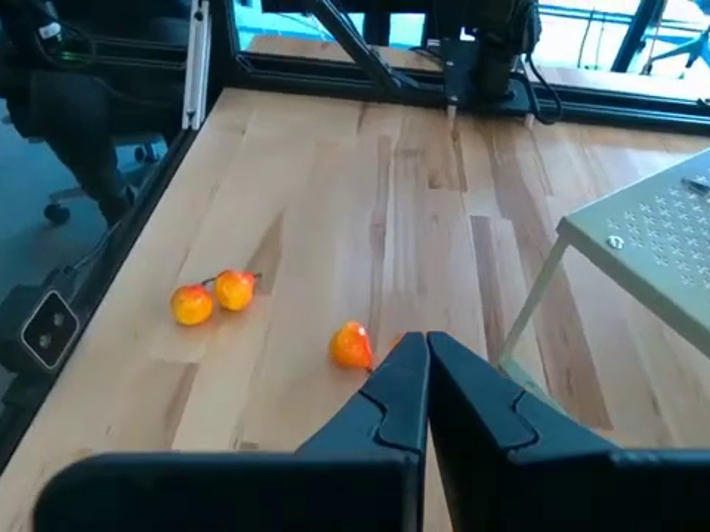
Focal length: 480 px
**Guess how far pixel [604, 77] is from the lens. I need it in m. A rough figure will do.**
0.73m

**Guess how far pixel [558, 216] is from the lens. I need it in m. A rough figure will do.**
0.50m

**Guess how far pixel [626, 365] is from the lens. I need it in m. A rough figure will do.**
0.38m

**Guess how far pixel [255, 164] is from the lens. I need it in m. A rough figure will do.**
0.54m

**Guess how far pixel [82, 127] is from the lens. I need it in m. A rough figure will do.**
1.02m

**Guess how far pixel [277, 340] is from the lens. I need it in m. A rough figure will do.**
0.38m

